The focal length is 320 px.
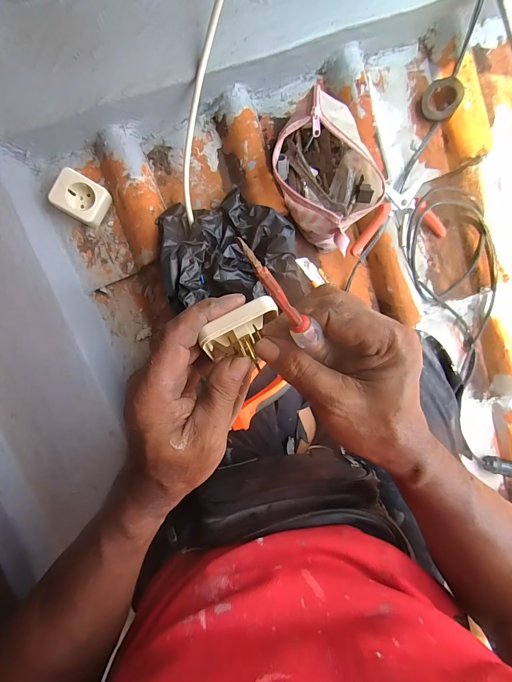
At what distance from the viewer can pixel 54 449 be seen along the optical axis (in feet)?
1.456

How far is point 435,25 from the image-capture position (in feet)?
1.671

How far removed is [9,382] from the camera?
1.395ft

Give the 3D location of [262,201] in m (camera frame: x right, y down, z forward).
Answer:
(0.009, -0.210, 0.484)

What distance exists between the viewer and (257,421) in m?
0.400

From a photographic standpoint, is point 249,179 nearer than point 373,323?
No

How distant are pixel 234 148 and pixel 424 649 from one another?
57.4cm

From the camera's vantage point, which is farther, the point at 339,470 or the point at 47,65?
the point at 47,65

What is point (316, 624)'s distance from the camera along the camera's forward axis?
0.702ft

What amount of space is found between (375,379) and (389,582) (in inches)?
7.35

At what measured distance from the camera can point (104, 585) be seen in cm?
23.9

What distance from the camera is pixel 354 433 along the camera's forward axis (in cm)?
20.4

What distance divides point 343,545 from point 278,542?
2.16 inches

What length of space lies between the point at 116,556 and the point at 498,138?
82.9 centimetres

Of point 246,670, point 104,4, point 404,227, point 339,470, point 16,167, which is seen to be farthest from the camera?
point 404,227

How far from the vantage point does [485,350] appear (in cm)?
63.4

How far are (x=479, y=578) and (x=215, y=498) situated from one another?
228 millimetres

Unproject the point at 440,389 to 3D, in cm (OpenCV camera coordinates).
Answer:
(25.7, 6.8, 44.8)

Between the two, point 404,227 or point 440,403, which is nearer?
point 440,403

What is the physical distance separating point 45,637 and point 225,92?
2.079ft

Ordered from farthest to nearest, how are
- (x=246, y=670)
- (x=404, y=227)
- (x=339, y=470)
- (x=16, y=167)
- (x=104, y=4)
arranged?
(x=404, y=227) → (x=16, y=167) → (x=104, y=4) → (x=339, y=470) → (x=246, y=670)

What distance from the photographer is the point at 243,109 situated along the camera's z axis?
473mm

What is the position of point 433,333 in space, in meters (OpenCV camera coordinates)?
(0.343, -0.015, 0.622)
